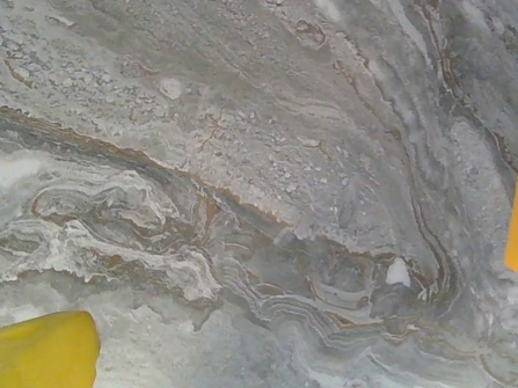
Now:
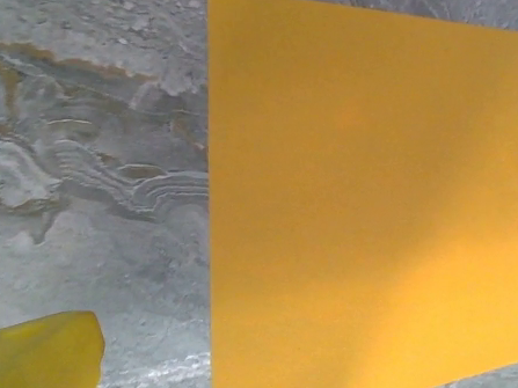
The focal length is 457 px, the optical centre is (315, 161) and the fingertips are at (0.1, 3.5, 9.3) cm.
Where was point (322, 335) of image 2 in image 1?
out of view
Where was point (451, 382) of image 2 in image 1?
out of view
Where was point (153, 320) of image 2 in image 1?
out of view
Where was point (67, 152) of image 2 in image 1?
[230, 267]
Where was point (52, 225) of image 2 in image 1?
[208, 319]
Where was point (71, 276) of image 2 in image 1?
[209, 361]
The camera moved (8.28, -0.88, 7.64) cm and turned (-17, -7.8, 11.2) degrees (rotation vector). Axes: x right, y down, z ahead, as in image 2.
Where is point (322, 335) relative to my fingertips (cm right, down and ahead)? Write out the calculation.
Same point in image 1: out of view, so can't triangulate
Depth ≈ 21.4 cm
Right of the camera = (x - centre x) · depth / focal length = (322 - 315) · 21.4 / 457 = 0.3 cm
Down from the camera = (y - centre y) · depth / focal length = (335 - 161) · 21.4 / 457 = 8.1 cm
Offset = (right, down, depth) - fingertips = (0.3, 8.1, 21.4) - (0.1, 3.5, 9.3) = (0.2, 4.6, 12.1) cm
Between the fingers? no
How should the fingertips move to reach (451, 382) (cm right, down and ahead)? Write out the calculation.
Same point in image 1: out of view, so can't triangulate
Depth ≈ 25.3 cm
Right of the camera ≈ 7.6 cm
Down from the camera ≈ 12.4 cm
Offset = (right, down, depth) - fingertips = (7.6, 12.4, 25.3) - (0.1, 3.5, 9.3) = (7.5, 8.9, 16.0) cm
Between the fingers? no
